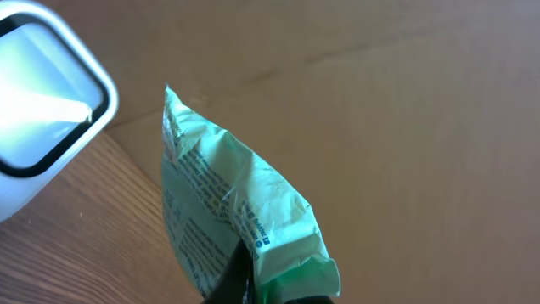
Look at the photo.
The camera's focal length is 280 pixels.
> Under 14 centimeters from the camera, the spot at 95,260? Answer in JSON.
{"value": false}
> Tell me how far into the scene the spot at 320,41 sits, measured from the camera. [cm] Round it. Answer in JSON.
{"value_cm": 24}
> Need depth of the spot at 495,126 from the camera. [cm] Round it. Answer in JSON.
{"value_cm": 29}
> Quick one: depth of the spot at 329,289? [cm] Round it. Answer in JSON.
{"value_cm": 7}
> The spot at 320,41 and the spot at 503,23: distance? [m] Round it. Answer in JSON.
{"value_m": 0.15}
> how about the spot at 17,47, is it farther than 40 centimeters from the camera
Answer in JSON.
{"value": false}
